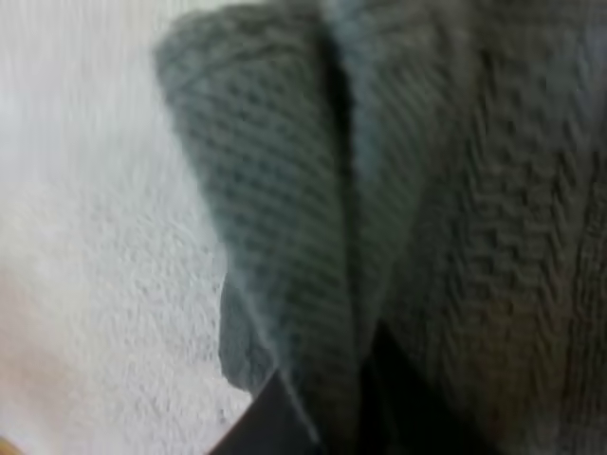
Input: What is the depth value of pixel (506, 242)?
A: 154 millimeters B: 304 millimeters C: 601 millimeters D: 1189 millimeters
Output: A
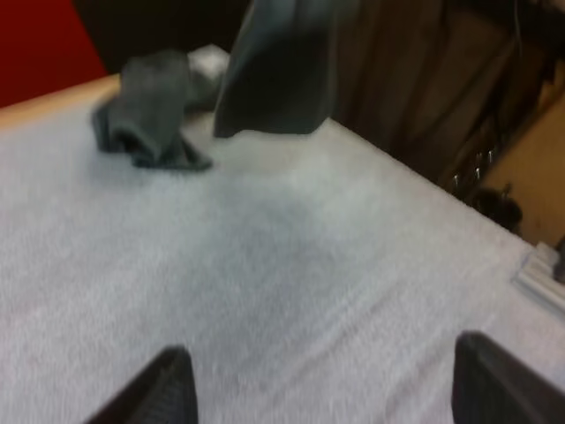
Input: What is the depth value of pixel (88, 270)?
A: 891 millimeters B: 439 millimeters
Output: B
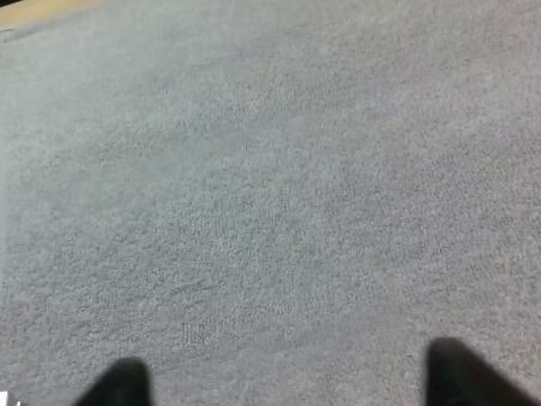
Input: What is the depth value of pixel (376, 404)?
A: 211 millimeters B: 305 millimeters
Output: B
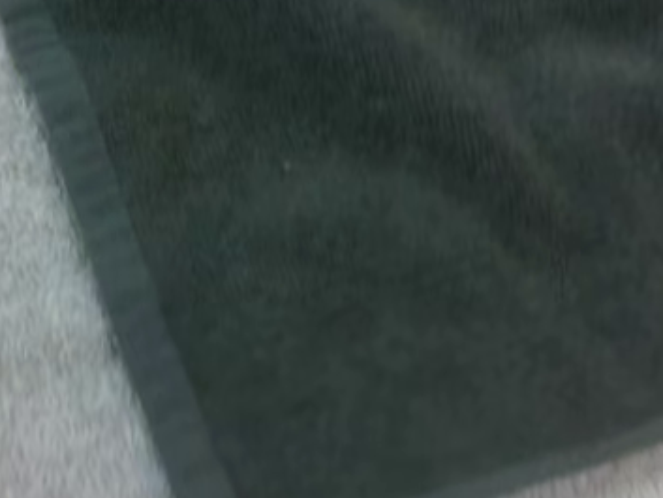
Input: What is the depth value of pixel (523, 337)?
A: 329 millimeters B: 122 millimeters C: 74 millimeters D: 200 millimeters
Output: A
